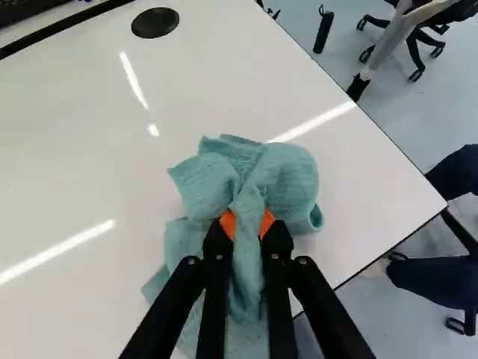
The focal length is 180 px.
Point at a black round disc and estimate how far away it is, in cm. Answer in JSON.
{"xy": [154, 22], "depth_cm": 32.2}
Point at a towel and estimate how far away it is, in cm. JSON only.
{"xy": [240, 175], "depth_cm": 15.2}
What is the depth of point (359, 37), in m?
1.47
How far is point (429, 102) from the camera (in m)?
1.25
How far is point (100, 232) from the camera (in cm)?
20.5
